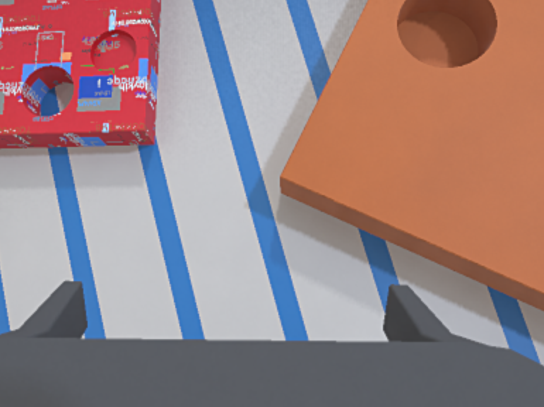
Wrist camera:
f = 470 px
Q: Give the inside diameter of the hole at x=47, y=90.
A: 28 millimetres
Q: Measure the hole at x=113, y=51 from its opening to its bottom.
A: 4 millimetres
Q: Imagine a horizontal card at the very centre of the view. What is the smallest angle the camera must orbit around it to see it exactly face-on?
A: 15°
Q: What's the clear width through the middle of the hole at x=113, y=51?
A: 24 millimetres
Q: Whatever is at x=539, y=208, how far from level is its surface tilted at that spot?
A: 0°
